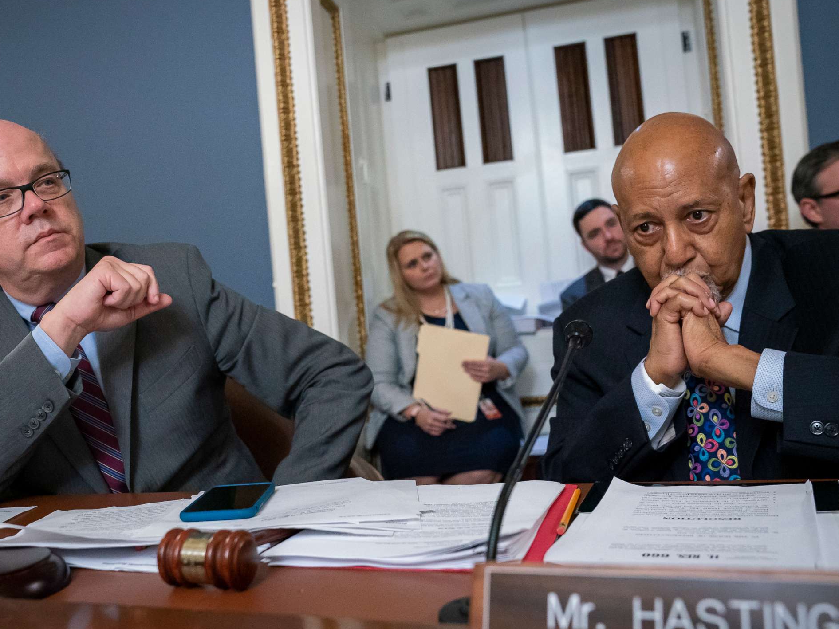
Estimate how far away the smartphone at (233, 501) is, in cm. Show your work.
Edges: (180, 517), (274, 485)
True span parallel to the image plane ≈ 11.7 cm
Span in pixels = √((274 - 180)² + (517 - 485)²) = 99 px
Focal length ≈ 790 px
Depth = focal length · true span / span in pixels = 790 · 11.7 / 99 = 93.4 cm
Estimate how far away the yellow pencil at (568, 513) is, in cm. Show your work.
Edges: (579, 488), (558, 535)
True span parallel to the image plane ≈ 5.4 cm
Span in pixels = √((579 - 558)² + (535 - 488)²) = 51 px
Depth = focal length · true span / span in pixels = 790 · 5.4 / 51 = 83.6 cm
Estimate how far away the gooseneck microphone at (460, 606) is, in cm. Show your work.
Edges: (584, 320), (450, 622)
True span parallel to the image plane ≈ 30.4 cm
Span in pixels = √((584 - 450)² + (622 - 320)²) = 330 px
Depth = focal length · true span / span in pixels = 790 · 30.4 / 330 = 72.8 cm
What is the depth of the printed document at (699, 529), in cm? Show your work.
Edges: (547, 551), (819, 557)
True span parallel to the image plane ≈ 24.9 cm
Span in pixels = √((819 - 547)² + (557 - 551)²) = 272 px
Depth = focal length · true span / span in pixels = 790 · 24.9 / 272 = 72.3 cm
